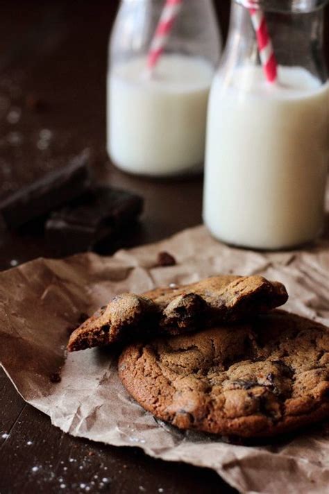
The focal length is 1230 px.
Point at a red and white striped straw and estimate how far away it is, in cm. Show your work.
Position in the image: (264, 45)
Edges: (255, 8), (273, 82)
Span in the image = √((273 − 255)² + (82 − 8)²) = 76 px
True span ≈ 3.9 cm
Distance from the camera = focal length × true span / span in the image = 1230 × 3.9 / 76 = 63.1 cm
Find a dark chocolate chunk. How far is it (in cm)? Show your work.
Position in the image: (91, 218)
Edges: (47, 239), (139, 196)
Span in the image = √((139 − 47)² + (239 − 196)²) = 102 px
True span ≈ 5.6 cm
Distance from the camera = focal length × true span / span in the image = 1230 × 5.6 / 102 = 67.5 cm
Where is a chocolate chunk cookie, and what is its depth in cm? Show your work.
Position in the image: (178, 309)
Edges: (71, 334), (284, 286)
Span in the image = √((284 − 71)² + (334 − 286)²) = 218 px
True span ≈ 9.7 cm
Distance from the camera = focal length × true span / span in the image = 1230 × 9.7 / 218 = 54.7 cm
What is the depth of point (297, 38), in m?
0.640
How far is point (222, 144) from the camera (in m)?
0.661
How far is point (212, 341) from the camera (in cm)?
54.7
